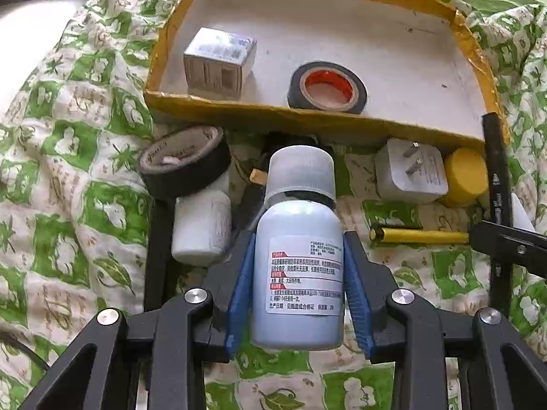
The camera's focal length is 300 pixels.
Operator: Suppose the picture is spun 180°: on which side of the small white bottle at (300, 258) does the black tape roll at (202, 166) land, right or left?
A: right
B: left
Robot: A
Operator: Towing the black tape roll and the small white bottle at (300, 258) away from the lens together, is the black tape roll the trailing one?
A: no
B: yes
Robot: A
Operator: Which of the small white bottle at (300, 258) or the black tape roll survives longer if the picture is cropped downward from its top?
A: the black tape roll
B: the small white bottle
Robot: B
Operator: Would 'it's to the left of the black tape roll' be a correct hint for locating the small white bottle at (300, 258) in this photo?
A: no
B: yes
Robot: A
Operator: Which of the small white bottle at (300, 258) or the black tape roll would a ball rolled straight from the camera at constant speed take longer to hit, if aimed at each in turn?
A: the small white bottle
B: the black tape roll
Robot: B
